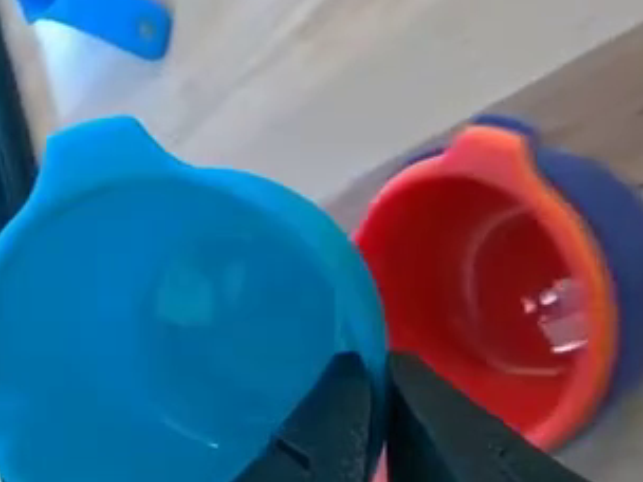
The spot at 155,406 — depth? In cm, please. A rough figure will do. about 14 cm
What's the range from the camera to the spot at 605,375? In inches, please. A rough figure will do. about 6 in
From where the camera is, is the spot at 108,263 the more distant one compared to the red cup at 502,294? nope
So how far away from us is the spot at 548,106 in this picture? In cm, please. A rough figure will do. about 22 cm
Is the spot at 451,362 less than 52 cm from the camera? yep
